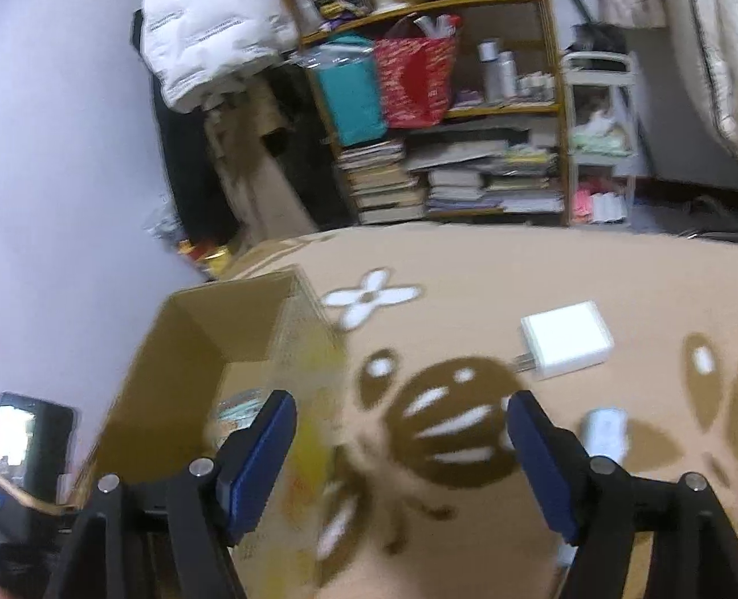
I'd like the distance from the camera to point (296, 475). Report lengths in inches. Number only. -> 7.9
what's the real distance point (539, 331) to point (465, 144)
Report lengths in inches. Number only. -> 34.2
Can you tell how far point (371, 235) is from the camera? Report lengths in inches. Number only. -> 19.4
What's the distance to point (145, 299) from the camera position? Report lengths in inches. Number only. -> 42.0
